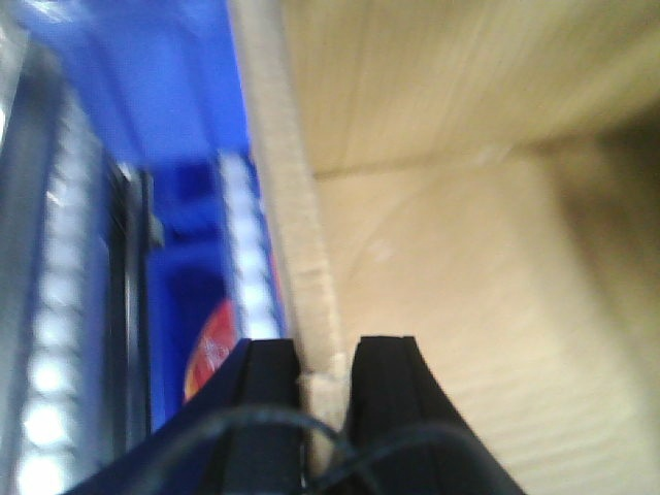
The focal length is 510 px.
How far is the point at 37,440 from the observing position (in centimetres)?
35.2

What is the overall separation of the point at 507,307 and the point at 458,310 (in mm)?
30

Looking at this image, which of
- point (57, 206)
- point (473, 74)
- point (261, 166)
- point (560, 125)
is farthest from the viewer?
point (57, 206)

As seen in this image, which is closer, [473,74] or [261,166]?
[261,166]

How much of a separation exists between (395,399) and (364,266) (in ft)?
0.727

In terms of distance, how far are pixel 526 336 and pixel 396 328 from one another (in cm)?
7.7

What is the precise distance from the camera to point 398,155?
0.321m

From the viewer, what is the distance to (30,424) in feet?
1.167

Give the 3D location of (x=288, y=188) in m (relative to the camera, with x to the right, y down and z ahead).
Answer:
(-0.007, -0.008, 0.119)

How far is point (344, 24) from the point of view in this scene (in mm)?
226

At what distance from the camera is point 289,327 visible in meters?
0.108

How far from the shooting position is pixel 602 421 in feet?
0.930

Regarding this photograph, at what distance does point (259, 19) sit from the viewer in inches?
5.33

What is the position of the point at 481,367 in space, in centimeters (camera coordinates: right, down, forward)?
(9.2, 8.1, 28.9)

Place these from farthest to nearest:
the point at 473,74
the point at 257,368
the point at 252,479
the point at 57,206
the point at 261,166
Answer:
the point at 57,206 → the point at 473,74 → the point at 261,166 → the point at 257,368 → the point at 252,479

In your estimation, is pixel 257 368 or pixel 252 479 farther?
pixel 257 368

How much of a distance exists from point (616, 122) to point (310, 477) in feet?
1.111

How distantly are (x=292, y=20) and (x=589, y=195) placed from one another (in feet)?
0.758

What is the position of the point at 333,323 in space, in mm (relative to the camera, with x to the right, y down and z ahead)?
(3, 20, 104)

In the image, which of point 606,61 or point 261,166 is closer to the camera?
point 261,166

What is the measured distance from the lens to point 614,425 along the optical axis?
28.3 centimetres

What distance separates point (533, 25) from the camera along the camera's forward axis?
24.4 centimetres

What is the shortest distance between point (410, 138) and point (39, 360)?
1.028ft
